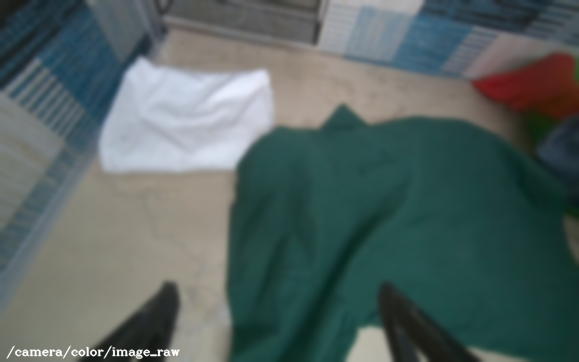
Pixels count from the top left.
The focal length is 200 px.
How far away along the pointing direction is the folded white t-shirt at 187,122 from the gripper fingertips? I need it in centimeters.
31.3
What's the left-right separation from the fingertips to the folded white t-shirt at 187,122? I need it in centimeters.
left by 16.1
